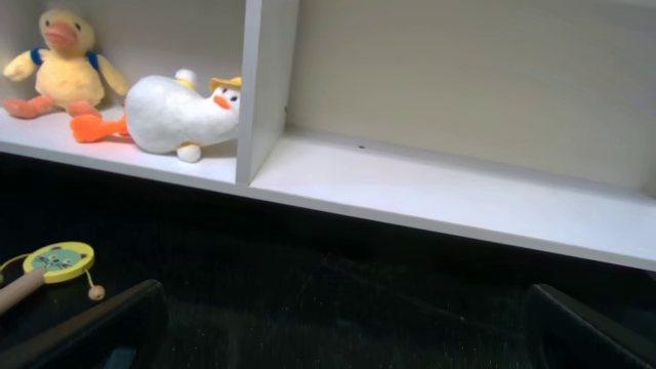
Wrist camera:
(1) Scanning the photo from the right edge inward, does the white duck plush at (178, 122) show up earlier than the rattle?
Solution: yes
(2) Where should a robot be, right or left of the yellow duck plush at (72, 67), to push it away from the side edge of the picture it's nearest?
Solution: left
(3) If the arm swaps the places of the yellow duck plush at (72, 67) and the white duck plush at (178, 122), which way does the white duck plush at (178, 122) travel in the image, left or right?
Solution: left
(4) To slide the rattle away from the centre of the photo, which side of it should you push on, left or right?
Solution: right
